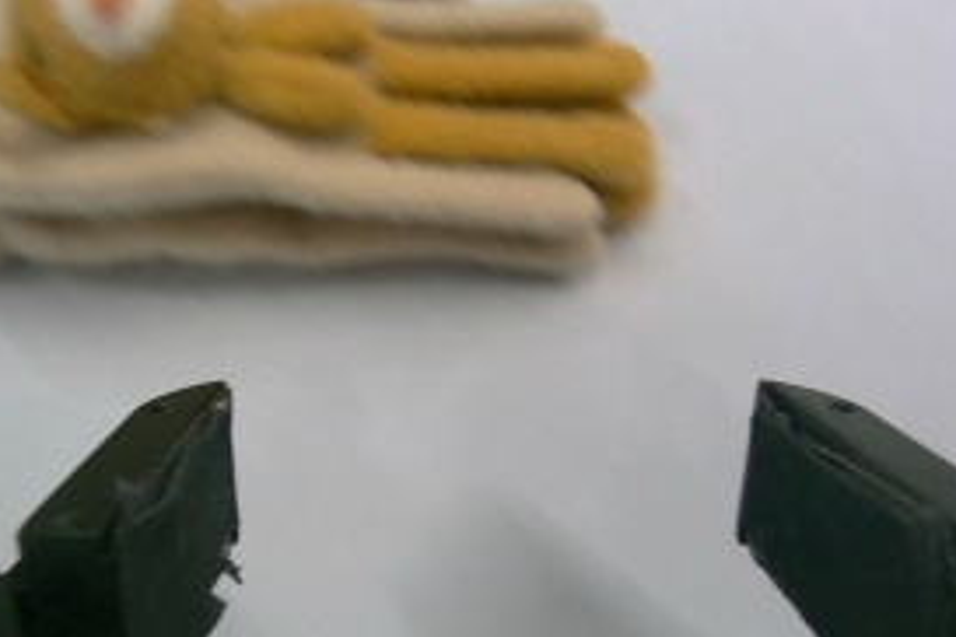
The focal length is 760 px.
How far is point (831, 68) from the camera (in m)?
0.22
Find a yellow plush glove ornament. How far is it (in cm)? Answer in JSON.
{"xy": [134, 50], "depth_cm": 13.5}
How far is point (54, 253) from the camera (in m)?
0.17
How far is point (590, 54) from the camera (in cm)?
17.6
